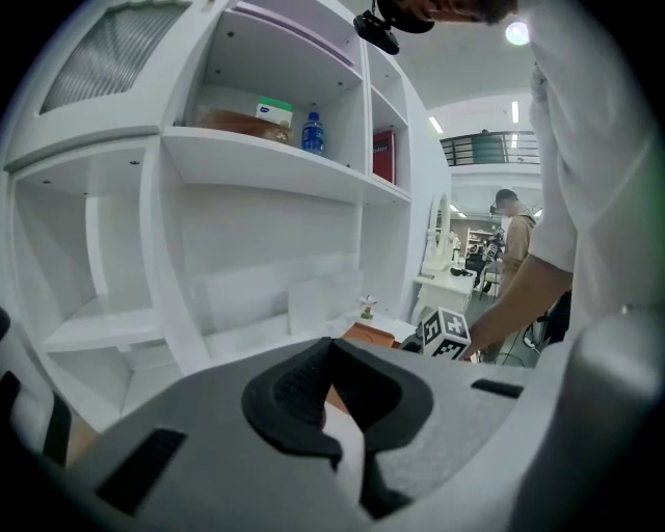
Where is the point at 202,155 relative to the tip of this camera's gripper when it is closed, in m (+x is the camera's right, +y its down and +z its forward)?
(-0.212, -0.225, 0.064)

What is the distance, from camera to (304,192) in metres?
0.505

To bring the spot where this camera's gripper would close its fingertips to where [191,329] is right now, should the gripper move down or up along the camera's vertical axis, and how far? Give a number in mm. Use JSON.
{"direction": "down", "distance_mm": 97}

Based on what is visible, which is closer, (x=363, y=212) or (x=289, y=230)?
(x=289, y=230)

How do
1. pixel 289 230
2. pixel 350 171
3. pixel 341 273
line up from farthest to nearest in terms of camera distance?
1. pixel 341 273
2. pixel 289 230
3. pixel 350 171

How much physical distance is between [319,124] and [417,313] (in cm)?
149.0

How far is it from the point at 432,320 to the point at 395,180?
53.2 centimetres

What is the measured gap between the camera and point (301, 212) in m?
0.556

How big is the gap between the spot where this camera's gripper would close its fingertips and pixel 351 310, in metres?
0.686

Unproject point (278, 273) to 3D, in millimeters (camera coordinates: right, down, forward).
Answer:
(-191, 37, 550)

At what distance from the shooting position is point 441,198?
1.357 m

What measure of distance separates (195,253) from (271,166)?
1.078 ft

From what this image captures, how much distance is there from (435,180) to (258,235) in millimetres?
1747

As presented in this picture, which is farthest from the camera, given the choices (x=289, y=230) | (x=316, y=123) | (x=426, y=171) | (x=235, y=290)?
(x=426, y=171)

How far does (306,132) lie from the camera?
371 millimetres

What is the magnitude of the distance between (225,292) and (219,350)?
189 millimetres

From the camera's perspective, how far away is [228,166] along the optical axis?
0.241 m

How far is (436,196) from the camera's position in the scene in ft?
4.368

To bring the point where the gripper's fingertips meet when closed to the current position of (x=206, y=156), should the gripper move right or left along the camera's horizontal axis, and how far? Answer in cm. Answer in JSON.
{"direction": "left", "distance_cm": 20.9}

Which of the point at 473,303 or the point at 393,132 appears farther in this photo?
the point at 473,303

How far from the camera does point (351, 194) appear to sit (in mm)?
516

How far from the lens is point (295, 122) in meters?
0.418

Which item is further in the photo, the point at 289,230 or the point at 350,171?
the point at 289,230

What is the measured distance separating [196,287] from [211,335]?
0.153m

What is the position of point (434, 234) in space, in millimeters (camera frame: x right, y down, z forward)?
(975, -278, 1309)

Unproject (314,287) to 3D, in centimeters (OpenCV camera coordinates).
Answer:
(-6.5, 8.9, 58.4)

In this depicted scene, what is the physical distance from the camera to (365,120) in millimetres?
313
